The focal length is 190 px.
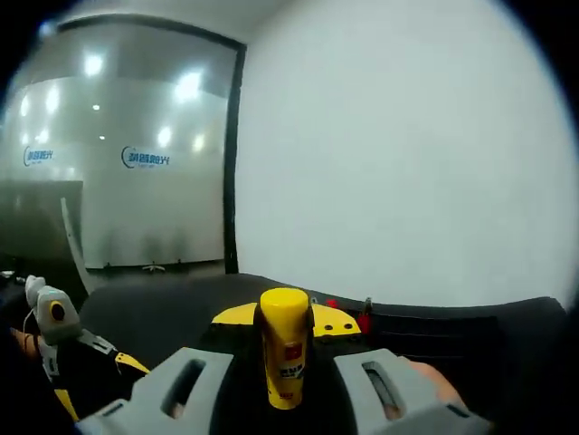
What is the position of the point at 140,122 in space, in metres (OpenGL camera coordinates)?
(-0.672, 0.430, -0.602)

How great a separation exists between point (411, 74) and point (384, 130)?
201 mm

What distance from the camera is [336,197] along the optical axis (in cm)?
52.9

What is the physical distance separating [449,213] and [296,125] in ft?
1.822

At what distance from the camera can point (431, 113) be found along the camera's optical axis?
318 millimetres

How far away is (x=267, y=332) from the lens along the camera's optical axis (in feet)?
0.330

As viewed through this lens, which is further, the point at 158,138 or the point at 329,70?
the point at 158,138

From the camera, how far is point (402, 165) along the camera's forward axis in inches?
15.41

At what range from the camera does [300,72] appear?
0.609 metres

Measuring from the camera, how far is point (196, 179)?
818mm

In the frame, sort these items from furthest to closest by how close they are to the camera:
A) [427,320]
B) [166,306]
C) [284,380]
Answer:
1. [166,306]
2. [427,320]
3. [284,380]

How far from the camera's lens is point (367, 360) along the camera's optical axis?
0.165ft

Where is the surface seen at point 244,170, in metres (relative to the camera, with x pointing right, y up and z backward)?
(-0.200, 0.214, -0.855)

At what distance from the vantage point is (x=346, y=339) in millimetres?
69

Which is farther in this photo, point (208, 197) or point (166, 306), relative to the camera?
point (208, 197)

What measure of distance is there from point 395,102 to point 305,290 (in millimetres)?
618

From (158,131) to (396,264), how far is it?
103.5 centimetres
